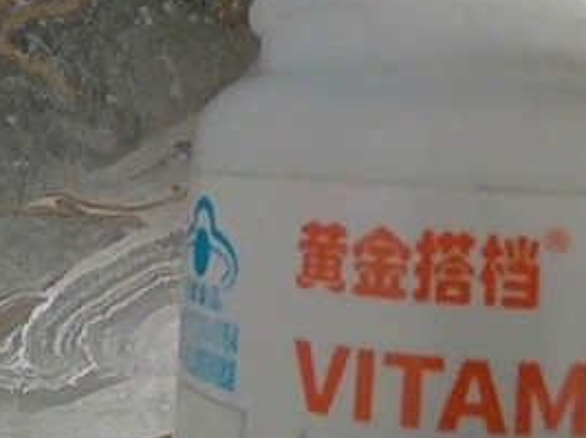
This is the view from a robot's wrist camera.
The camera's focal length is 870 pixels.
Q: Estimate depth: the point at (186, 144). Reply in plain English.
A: 118 millimeters.
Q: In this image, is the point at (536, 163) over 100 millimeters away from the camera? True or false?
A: False.
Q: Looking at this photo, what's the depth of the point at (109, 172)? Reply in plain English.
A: Close to 121 millimeters.
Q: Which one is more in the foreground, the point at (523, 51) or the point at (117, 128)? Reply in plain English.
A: The point at (523, 51) sits closer.
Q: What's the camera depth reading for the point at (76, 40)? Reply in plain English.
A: Its depth is about 110 millimeters.
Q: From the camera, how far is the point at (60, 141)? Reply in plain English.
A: 119 millimeters from the camera.
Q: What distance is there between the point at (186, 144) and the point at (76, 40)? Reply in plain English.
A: Around 19 millimeters, point to point.
